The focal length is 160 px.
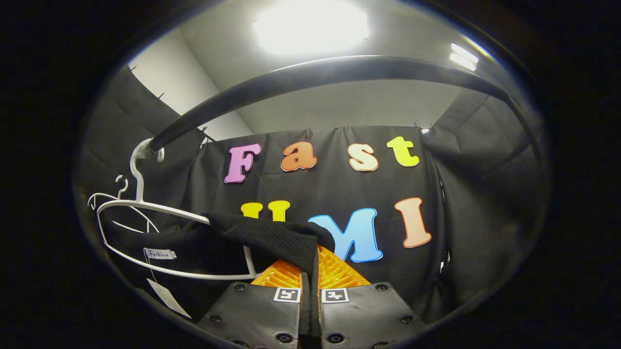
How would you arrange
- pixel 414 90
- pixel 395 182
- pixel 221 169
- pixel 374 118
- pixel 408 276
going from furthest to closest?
pixel 374 118 > pixel 414 90 > pixel 221 169 > pixel 395 182 > pixel 408 276

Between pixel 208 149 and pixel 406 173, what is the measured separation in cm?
143.4

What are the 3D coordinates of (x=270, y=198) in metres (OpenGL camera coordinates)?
(-0.221, -0.122, -0.821)

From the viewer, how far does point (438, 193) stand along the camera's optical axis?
664mm

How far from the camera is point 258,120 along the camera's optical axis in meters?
2.352

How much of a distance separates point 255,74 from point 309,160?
1.713 meters

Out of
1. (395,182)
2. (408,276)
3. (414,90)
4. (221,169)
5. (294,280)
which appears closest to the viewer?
(294,280)

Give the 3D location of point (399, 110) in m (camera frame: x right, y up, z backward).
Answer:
(1.348, 1.189, -1.914)

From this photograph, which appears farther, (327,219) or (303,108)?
(303,108)

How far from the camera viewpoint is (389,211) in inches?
26.95

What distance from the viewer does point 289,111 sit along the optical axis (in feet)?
7.172

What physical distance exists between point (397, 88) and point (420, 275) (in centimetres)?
234.5

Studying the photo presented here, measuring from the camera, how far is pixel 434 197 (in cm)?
66.7

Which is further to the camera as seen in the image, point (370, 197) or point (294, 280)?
point (370, 197)

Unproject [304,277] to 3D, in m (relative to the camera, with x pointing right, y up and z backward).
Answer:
(-0.004, -0.072, -0.080)

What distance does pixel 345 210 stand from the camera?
0.729 meters

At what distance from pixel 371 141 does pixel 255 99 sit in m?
1.019

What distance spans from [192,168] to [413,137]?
1651mm

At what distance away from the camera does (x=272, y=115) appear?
2.251 metres

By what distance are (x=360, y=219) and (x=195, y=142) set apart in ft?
4.557

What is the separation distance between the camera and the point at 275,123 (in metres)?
2.412

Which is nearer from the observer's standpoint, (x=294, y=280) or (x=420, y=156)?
(x=294, y=280)

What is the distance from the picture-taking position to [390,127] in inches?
40.05
